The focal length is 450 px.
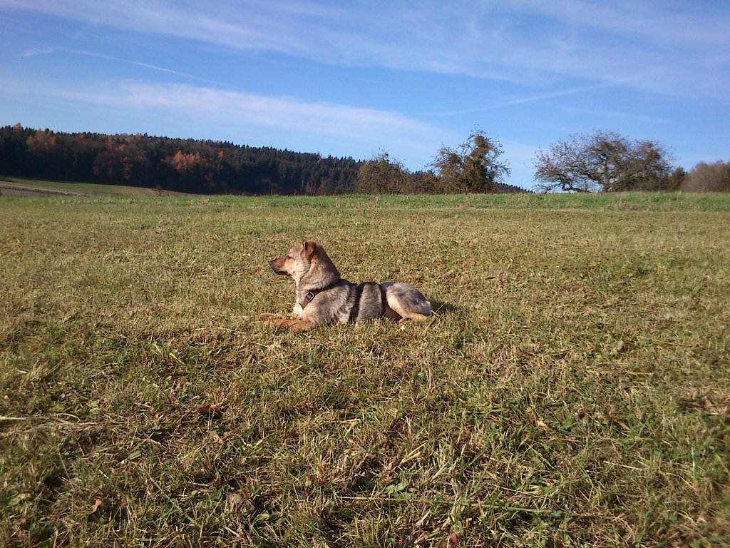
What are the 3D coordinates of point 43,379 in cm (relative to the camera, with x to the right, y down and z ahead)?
(-308, 100, 430)

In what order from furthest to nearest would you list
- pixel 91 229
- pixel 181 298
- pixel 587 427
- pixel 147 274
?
pixel 91 229, pixel 147 274, pixel 181 298, pixel 587 427

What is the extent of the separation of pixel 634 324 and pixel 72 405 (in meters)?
6.71

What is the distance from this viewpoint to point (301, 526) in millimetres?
2650

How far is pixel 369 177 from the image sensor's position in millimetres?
67438

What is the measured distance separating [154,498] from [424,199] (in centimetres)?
3199

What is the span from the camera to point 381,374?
4516mm

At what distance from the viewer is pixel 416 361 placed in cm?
484

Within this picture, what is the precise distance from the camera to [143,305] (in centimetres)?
668

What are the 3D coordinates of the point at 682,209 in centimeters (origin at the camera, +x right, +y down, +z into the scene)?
(1832, -372, 2597)

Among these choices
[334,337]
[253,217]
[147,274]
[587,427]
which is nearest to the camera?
[587,427]

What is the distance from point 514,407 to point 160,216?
63.8 feet

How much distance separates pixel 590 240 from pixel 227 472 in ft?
44.0

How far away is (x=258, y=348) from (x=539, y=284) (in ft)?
18.6

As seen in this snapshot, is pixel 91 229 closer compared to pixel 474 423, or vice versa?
pixel 474 423

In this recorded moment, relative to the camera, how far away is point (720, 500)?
2811 millimetres

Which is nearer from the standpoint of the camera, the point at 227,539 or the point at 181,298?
the point at 227,539

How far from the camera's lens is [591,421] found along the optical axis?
3754 millimetres

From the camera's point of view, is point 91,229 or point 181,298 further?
point 91,229

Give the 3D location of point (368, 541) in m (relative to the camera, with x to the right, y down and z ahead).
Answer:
(0.02, 1.53, 2.57)

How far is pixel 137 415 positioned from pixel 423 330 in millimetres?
3318

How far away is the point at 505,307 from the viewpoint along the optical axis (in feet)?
22.5

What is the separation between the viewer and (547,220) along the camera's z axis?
19953 millimetres
